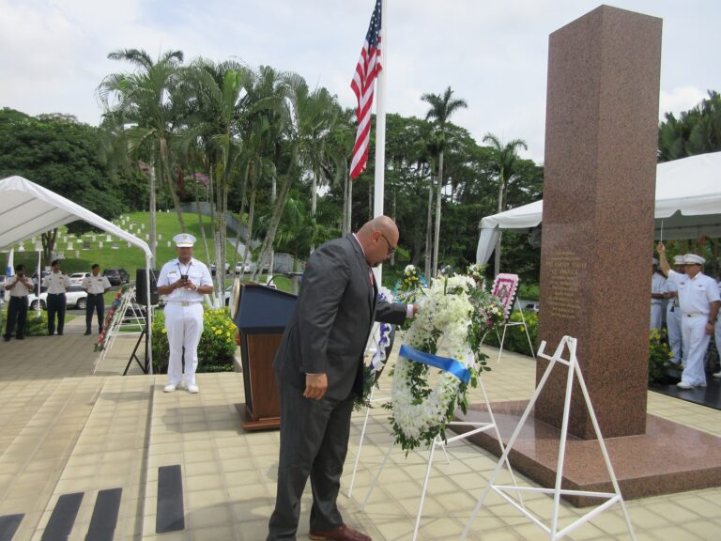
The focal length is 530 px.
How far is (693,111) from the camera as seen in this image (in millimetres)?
28141

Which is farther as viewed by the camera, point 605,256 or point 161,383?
point 161,383

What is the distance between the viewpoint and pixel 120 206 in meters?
32.4

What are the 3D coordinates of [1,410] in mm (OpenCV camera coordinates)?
(-4266, 1667, 6344)

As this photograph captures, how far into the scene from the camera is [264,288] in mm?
4898

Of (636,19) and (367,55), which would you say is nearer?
(636,19)

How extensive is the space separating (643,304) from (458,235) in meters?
38.3

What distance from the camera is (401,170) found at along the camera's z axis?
4284 cm

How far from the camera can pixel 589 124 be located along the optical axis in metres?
4.44

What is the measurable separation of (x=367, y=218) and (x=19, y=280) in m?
33.4

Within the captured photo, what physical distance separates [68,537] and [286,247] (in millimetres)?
21901

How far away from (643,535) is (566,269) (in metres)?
2.20

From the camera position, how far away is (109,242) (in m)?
49.3

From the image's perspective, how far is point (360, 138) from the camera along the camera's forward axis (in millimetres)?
8695

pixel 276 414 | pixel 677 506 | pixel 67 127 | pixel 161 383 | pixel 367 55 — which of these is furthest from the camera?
pixel 67 127

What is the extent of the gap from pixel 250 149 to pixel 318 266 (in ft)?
40.7

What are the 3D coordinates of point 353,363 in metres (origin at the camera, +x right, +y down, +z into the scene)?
(-0.04, 0.49, 2.79)

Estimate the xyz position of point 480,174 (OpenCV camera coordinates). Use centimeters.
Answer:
(1012, -814, 4516)

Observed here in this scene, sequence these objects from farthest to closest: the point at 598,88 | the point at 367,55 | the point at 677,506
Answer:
1. the point at 367,55
2. the point at 598,88
3. the point at 677,506

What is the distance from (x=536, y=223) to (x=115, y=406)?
7.25 meters

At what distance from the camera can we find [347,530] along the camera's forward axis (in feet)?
9.75

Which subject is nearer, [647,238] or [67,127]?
[647,238]

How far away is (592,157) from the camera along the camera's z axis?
4402 millimetres
